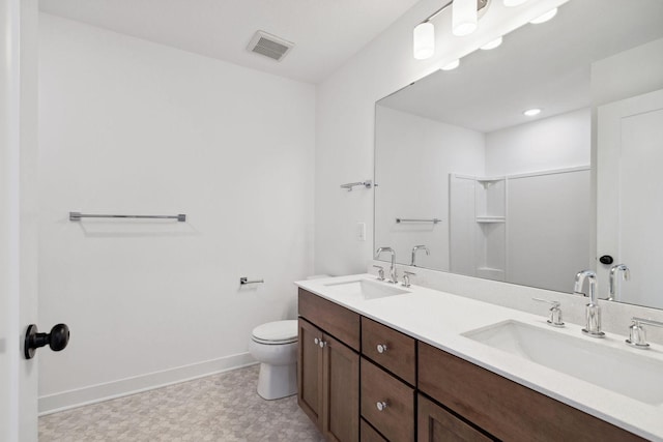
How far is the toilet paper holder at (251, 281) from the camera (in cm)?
252.7
